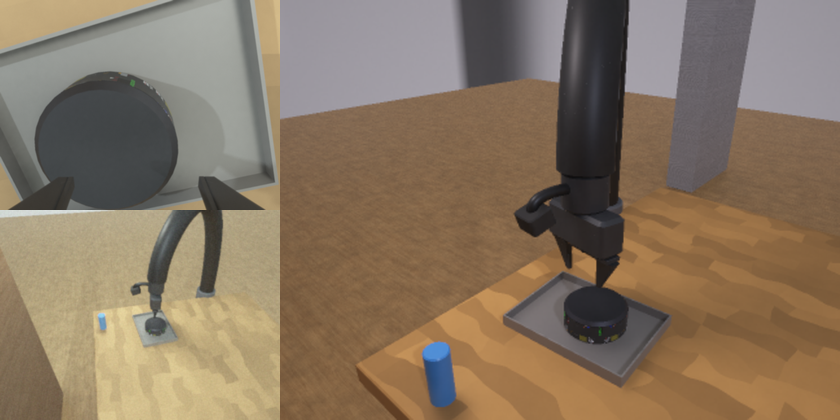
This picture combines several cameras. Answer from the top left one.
Relative to the camera, point (227, 161) is deeper than point (265, 35) by 2.6cm.
The can near (108, 140) appears at a camera distance of 13.8cm.
As far as I can tell, the tray near (179, 65) is 15.8cm from the camera.
Between point (10, 97) and point (79, 26), the one that comes first in depth is point (79, 26).
